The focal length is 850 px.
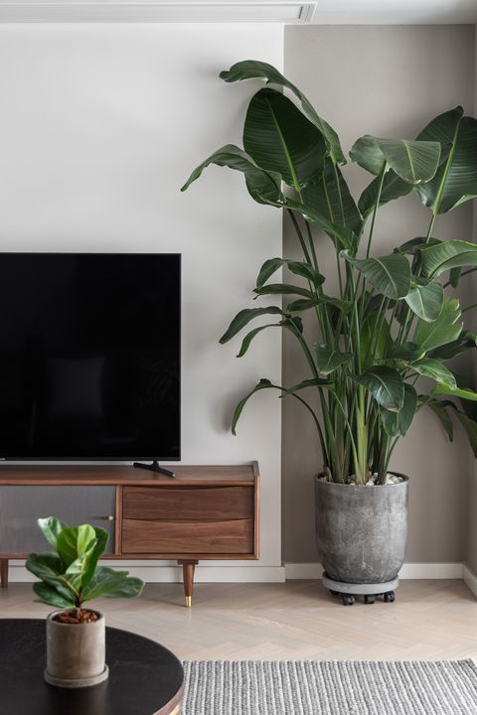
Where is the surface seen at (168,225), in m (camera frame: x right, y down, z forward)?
(-0.31, -0.58, 3.72)

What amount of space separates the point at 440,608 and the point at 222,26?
8.61 feet

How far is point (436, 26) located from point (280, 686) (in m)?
2.83

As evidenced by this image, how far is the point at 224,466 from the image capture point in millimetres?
3752

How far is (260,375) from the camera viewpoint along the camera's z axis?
375 centimetres

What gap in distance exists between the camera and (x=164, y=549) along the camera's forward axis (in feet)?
11.2

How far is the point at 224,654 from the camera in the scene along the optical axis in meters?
2.97

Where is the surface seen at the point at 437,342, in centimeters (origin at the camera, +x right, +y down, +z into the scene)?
(76, -6, 327)

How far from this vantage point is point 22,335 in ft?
11.7

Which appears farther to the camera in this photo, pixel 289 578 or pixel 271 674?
pixel 289 578

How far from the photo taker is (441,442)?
385 centimetres

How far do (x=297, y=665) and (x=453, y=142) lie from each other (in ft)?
7.03

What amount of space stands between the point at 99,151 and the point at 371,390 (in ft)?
5.28

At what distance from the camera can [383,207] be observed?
3793 mm

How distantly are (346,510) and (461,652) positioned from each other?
2.26 ft

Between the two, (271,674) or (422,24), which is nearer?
(271,674)

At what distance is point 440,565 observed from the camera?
12.6 ft

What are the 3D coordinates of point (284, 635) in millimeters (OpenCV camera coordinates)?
(172, 1031, 3162)

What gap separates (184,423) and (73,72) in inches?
63.0

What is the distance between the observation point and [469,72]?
3.78 metres

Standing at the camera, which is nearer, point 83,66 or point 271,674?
point 271,674
